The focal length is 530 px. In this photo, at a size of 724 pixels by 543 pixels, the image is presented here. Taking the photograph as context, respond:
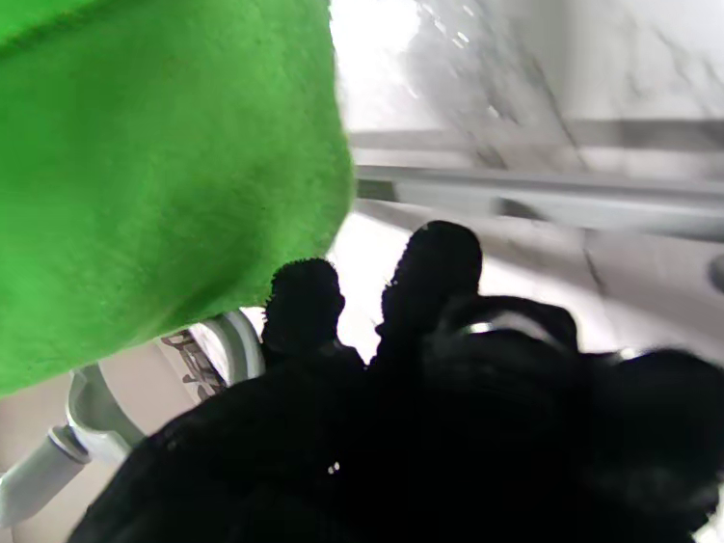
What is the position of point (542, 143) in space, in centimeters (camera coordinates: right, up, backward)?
(5.6, 4.0, -17.0)

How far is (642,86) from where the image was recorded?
0.140m

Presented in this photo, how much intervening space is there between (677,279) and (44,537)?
26.68 inches

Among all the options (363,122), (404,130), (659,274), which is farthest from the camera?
(363,122)

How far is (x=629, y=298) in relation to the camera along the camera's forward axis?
16.4cm

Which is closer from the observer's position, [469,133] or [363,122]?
[469,133]

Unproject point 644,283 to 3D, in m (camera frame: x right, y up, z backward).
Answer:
(0.082, -0.004, -0.158)

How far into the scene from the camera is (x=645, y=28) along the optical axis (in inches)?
5.30

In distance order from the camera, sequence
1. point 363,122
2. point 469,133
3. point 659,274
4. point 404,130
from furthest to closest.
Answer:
point 363,122 > point 404,130 > point 469,133 > point 659,274

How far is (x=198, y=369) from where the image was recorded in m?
0.775

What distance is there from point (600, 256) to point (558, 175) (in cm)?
2.8

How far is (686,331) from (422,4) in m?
0.137

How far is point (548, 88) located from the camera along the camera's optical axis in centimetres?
16.2

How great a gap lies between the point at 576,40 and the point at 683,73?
31mm

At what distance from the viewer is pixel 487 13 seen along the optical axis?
0.170 m

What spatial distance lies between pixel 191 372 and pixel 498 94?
0.693 metres

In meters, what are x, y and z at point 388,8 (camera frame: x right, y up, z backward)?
(0.010, 0.100, -0.206)

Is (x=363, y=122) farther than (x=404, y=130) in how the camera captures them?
Yes

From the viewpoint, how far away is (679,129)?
0.136 m

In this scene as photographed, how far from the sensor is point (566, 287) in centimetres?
18.2

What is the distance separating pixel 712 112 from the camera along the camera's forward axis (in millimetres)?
129

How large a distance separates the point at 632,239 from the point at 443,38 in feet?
0.307
